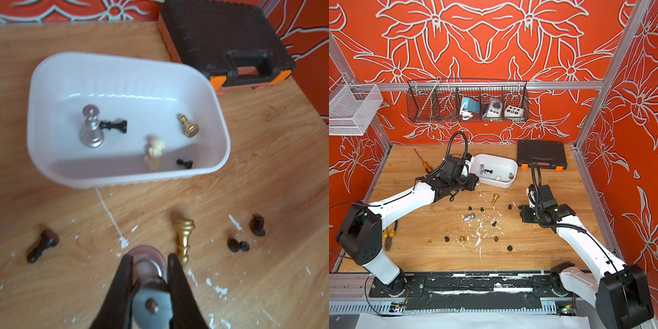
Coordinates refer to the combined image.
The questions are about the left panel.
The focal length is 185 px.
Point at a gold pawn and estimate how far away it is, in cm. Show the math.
Pixel: (188, 125)
Edges: (178, 120), (196, 134)
Apparent span = √((196 − 178)² + (134 − 120)²) = 23 px
True span ≈ 3.9 cm
Depth = focal length × true span ÷ apparent span = 185 × 3.9 ÷ 23 = 31.4 cm
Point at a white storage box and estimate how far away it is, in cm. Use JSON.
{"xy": [32, 119], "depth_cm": 18.9}
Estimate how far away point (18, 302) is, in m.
0.187
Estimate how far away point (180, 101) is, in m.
0.325
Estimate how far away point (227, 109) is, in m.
0.370
